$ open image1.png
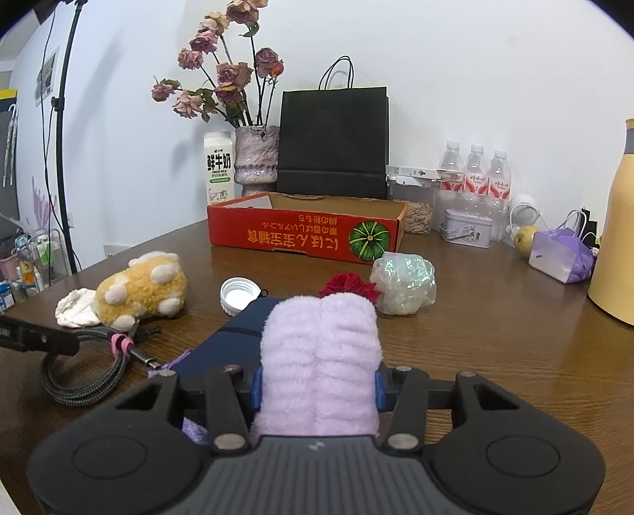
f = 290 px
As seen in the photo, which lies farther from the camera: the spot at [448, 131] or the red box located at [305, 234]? the spot at [448, 131]
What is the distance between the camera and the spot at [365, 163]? approx. 58.8 centimetres
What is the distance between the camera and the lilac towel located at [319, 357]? approx. 10.6 centimetres
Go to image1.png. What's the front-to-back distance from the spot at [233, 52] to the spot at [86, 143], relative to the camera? approx. 29.5 centimetres
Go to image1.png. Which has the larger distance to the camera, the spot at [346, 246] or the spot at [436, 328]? the spot at [346, 246]
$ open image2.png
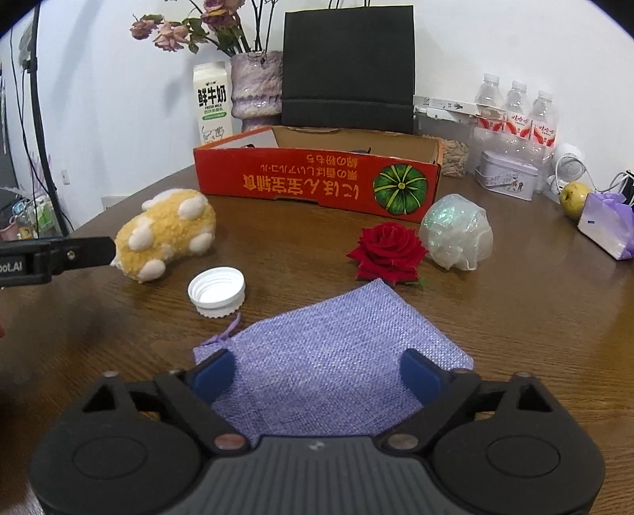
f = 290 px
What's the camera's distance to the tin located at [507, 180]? approx. 41.2 centimetres
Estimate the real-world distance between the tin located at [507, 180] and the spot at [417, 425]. approx. 51.4 centimetres
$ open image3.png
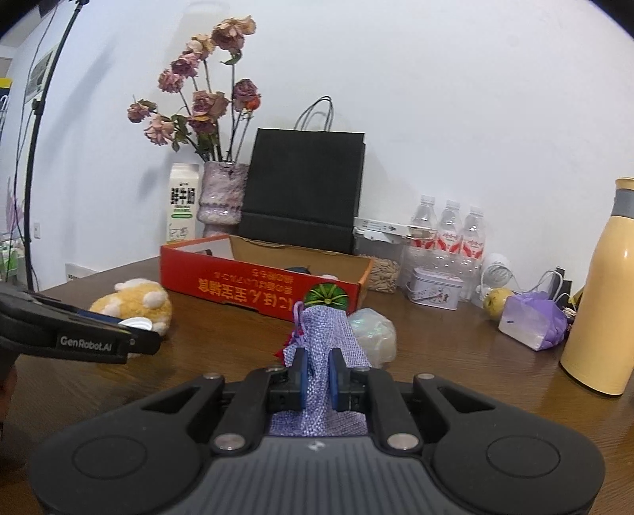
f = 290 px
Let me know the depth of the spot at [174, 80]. approx. 51.1 centimetres
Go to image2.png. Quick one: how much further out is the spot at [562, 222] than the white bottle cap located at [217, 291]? approx. 16.1 centimetres
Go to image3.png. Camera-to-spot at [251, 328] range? approx. 36.5 centimetres
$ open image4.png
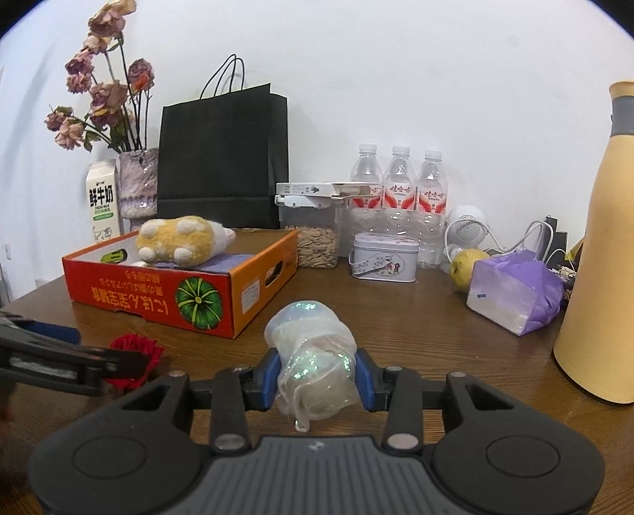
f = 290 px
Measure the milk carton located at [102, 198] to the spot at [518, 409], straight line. approx. 71.3 centimetres
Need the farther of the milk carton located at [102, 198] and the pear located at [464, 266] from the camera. the milk carton
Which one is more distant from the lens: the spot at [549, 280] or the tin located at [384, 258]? the tin located at [384, 258]
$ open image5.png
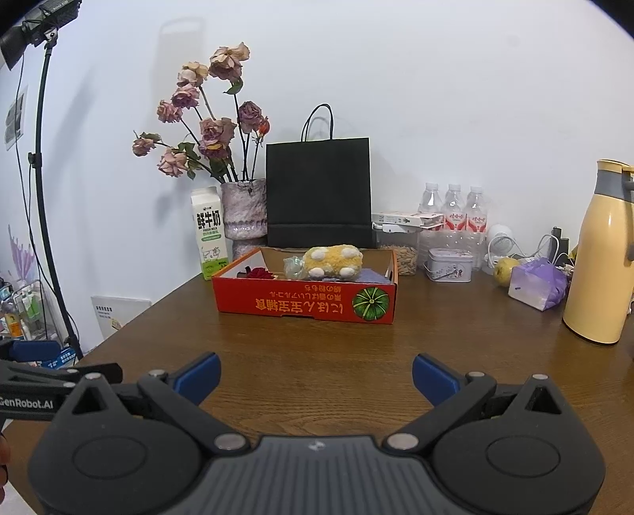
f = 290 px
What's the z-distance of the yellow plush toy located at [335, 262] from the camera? approx. 49.0 centimetres
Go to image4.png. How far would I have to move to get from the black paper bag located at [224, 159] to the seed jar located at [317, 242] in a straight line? approx. 22.4 centimetres
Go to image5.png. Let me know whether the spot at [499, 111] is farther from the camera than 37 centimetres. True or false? true
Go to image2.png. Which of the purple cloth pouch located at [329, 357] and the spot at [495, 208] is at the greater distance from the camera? the spot at [495, 208]
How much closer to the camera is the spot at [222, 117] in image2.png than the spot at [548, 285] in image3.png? 9.2 centimetres
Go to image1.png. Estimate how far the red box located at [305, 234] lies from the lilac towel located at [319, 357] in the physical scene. approx. 35.0 centimetres
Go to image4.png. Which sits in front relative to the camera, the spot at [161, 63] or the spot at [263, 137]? the spot at [263, 137]
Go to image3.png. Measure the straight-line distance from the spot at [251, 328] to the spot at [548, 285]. approx. 74.5 centimetres
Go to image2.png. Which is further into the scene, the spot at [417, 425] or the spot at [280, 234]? the spot at [280, 234]
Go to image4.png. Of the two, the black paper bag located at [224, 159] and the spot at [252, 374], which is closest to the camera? the spot at [252, 374]
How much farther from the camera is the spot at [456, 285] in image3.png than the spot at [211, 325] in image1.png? 28.2 centimetres
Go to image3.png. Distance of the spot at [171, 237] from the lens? approx. 62.6 centimetres
